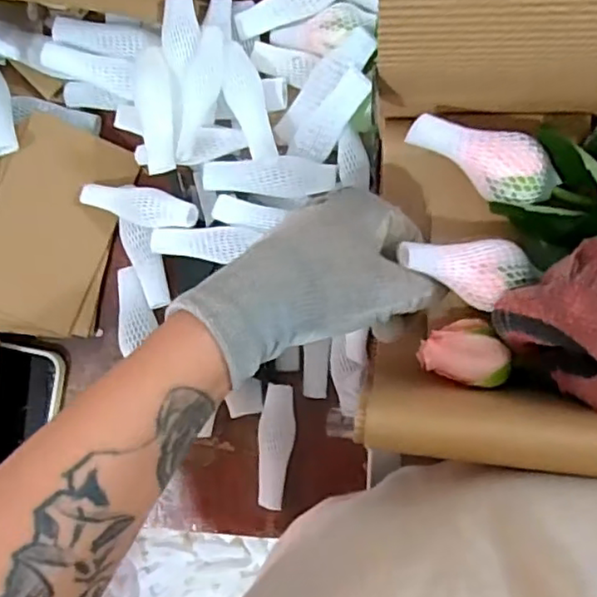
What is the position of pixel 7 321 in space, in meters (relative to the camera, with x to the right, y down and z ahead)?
(-0.204, 0.016, 0.447)

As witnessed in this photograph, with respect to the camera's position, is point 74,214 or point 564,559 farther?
point 74,214

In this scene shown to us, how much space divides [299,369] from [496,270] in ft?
0.57

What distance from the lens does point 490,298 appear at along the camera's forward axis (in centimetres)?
31.1

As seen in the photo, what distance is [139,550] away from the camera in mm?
1168

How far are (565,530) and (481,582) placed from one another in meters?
0.04

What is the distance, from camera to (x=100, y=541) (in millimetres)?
266

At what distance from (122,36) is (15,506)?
0.32m

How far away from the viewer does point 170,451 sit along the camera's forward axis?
28.2 centimetres

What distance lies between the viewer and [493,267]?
12.09 inches

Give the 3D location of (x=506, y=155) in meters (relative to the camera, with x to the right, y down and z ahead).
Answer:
(0.100, -0.069, 0.306)

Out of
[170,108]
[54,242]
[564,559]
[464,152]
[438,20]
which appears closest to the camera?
[564,559]

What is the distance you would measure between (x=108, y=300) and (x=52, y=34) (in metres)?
0.19

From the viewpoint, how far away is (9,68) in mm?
452

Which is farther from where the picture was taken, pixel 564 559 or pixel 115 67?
pixel 115 67

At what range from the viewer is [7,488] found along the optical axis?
265 millimetres

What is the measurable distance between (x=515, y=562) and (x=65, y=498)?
17.3 centimetres

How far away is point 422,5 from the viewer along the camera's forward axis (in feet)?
0.82

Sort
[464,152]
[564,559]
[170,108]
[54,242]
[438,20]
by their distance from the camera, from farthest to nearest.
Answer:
[54,242] > [170,108] > [464,152] > [438,20] > [564,559]

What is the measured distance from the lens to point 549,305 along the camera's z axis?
26.7 cm

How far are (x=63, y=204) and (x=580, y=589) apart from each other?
39.2cm

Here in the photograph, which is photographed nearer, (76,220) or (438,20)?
(438,20)

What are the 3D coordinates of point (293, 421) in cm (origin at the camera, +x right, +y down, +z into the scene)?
(-0.4, 8.4, 43.8)
